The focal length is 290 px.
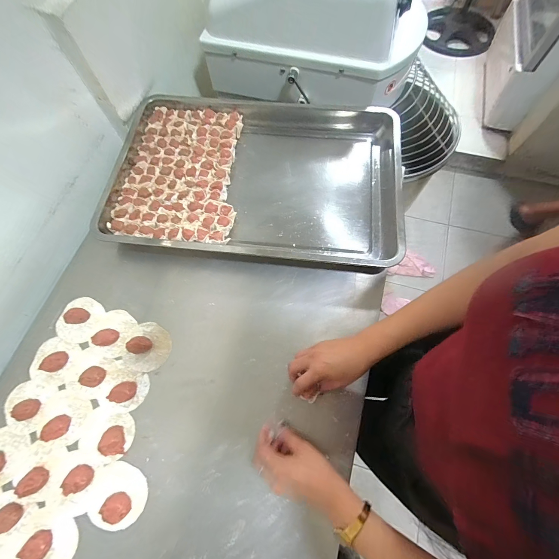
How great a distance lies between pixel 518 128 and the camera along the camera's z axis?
1360mm

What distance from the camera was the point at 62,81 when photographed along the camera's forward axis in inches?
20.52

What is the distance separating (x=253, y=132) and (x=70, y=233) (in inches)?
18.00

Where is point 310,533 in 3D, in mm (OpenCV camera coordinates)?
(43, 355, 398)

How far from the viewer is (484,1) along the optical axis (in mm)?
1664

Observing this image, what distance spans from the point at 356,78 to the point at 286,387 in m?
0.682

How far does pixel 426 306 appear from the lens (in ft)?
1.217

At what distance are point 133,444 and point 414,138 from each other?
36.79 inches

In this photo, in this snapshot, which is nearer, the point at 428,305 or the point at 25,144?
the point at 428,305

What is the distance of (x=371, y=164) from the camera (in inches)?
24.38

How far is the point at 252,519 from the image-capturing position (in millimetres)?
410

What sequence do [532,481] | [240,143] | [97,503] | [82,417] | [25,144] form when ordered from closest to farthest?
[532,481] → [97,503] → [82,417] → [25,144] → [240,143]

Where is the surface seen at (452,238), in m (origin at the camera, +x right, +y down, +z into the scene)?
(0.825, -0.196, 1.362)

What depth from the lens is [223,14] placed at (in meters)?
0.774

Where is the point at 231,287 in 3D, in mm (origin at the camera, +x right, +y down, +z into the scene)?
(-91, 16, 535)

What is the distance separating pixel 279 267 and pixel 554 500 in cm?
45.4

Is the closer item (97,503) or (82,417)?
(97,503)

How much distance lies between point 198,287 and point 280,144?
1.272ft

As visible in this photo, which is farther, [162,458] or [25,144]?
[25,144]

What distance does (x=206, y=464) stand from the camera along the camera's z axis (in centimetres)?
43.5

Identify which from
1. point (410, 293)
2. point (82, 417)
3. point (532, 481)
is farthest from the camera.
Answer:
point (410, 293)

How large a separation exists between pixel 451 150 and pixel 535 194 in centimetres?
104.0

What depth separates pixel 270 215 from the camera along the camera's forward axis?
0.593m
